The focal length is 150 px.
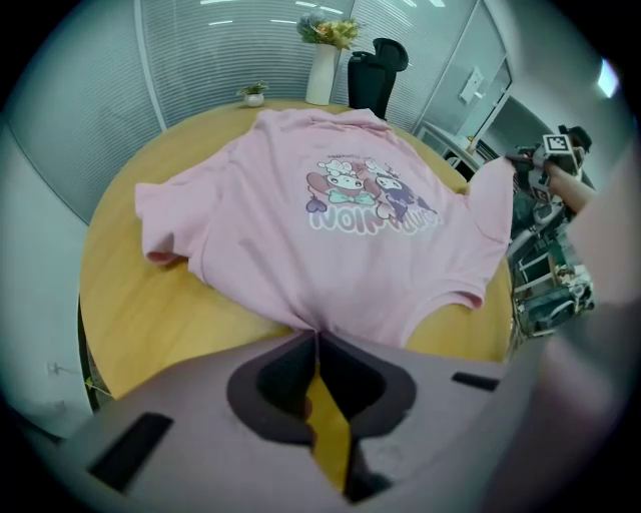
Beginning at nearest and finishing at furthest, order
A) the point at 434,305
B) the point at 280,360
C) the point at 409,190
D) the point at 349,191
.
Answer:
1. the point at 280,360
2. the point at 434,305
3. the point at 349,191
4. the point at 409,190

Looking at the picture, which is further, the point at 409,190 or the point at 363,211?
the point at 409,190

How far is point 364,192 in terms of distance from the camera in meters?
0.18

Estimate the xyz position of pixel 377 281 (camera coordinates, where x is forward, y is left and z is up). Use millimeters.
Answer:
(138, -55, -22)

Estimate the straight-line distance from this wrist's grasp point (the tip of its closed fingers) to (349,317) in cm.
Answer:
2.3

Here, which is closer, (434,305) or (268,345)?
(268,345)

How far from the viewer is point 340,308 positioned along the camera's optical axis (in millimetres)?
125

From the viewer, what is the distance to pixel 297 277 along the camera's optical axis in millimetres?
127

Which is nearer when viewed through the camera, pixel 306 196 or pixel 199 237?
pixel 199 237

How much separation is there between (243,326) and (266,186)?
0.455 ft

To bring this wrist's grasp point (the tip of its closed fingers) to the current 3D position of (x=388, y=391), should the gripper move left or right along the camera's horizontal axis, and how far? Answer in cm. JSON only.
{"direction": "right", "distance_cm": 1.7}

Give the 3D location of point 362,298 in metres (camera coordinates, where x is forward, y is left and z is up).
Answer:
(0.131, -0.039, -0.037)

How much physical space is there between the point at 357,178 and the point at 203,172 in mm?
202

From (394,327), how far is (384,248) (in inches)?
3.07

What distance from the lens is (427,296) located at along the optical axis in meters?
0.14

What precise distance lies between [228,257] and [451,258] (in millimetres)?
256

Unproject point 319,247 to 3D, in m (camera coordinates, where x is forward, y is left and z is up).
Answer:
(0.140, -0.001, 0.009)

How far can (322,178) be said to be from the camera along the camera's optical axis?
0.580ft

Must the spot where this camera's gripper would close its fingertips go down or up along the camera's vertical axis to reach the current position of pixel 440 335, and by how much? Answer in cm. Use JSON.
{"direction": "down", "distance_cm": 2.5}

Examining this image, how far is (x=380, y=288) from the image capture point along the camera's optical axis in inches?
5.34

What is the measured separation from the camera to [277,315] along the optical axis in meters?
0.12

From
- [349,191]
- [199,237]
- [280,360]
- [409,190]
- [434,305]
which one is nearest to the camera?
[280,360]

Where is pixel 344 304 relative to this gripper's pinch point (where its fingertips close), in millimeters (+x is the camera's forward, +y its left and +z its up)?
(17, -14, 13)

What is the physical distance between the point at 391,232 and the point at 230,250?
0.16 meters

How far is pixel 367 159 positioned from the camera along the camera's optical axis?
0.731 ft

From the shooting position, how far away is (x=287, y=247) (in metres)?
0.13

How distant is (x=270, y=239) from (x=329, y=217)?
2.49 inches
